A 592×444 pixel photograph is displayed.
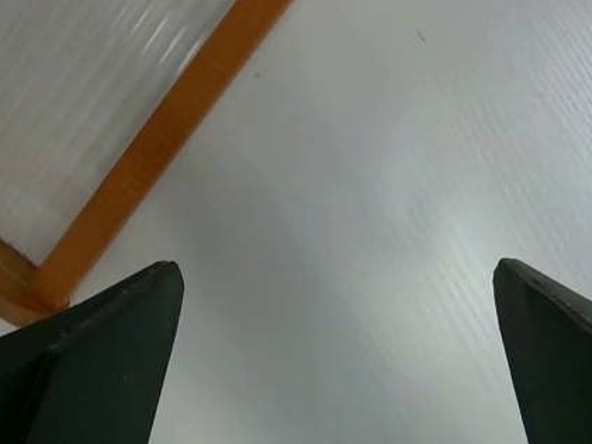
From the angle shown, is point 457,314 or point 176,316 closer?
point 176,316

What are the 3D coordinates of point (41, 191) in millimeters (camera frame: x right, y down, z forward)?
(-135, -16, 299)

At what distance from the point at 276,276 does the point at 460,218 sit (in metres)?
0.101

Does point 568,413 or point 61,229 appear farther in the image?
point 61,229

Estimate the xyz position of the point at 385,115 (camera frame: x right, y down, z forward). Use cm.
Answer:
(4.6, -5.4, 27.5)

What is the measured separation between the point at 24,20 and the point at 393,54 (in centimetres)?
19.0

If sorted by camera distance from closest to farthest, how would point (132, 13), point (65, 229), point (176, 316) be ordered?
point (176, 316) < point (132, 13) < point (65, 229)

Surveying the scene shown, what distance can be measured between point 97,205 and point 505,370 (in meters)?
0.227

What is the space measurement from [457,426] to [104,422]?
0.771 feet

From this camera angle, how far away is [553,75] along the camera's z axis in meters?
0.263

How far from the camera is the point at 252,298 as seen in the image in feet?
0.970

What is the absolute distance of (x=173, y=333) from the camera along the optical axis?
0.145 metres

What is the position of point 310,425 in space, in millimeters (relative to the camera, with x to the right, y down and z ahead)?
(8, 110, 302)

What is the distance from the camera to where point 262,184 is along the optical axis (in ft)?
0.941

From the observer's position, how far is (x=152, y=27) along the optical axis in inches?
11.01

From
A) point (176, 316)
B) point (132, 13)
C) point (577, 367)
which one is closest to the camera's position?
point (577, 367)

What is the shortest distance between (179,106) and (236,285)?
0.320ft

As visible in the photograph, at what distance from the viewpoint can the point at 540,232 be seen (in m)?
0.274

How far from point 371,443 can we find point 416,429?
26mm

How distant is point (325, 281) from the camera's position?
290 millimetres

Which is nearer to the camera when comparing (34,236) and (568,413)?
(568,413)

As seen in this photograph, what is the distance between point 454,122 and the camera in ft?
0.891

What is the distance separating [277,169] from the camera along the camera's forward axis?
28.5 centimetres
